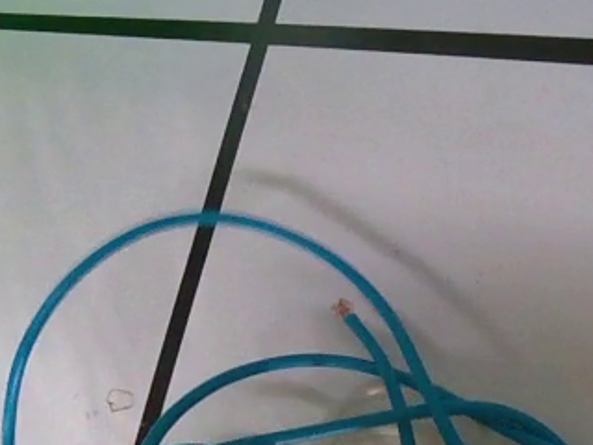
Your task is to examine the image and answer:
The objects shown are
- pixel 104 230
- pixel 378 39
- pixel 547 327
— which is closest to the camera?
pixel 547 327

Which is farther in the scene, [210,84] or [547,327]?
[210,84]

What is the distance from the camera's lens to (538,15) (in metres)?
0.109

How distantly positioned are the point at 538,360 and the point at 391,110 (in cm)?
4.6

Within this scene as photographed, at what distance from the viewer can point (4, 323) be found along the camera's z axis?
152 mm

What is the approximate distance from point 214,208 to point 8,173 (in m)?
0.057

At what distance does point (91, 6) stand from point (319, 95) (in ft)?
0.209

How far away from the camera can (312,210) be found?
12.1 cm

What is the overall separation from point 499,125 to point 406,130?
0.048ft

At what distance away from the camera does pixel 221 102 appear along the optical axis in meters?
0.137

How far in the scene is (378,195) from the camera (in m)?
0.115

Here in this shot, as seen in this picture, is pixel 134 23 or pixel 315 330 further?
pixel 134 23

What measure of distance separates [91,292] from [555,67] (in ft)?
0.300

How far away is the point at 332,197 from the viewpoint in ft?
0.391

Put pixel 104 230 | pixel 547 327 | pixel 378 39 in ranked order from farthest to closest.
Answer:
pixel 104 230 > pixel 378 39 > pixel 547 327

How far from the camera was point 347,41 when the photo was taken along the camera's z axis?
126mm

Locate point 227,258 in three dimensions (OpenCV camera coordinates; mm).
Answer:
(-12, 6, 127)

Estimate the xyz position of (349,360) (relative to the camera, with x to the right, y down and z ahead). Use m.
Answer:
(0.008, 0.021, 0.109)

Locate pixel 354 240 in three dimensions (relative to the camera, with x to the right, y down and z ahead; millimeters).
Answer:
(9, 3, 115)

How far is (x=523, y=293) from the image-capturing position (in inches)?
3.89

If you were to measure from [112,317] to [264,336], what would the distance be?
3.4cm

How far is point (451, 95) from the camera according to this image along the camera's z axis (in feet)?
0.371

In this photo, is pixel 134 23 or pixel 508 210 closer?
pixel 508 210
